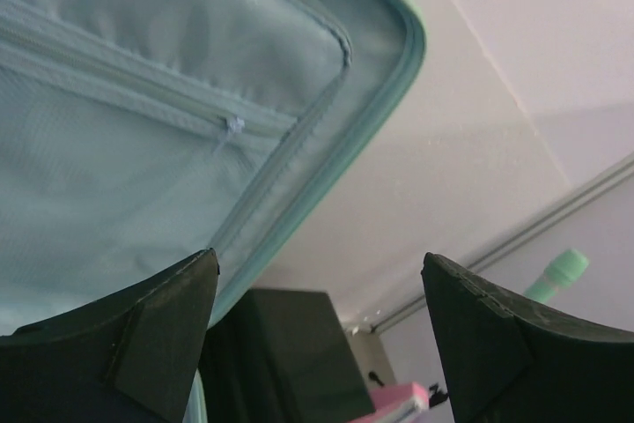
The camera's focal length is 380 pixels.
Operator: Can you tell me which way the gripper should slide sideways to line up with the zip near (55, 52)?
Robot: left
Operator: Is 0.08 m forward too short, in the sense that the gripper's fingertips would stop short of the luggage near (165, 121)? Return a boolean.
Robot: true
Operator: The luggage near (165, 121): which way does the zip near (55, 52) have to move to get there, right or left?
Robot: right
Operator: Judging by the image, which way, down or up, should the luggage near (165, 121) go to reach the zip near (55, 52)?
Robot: up
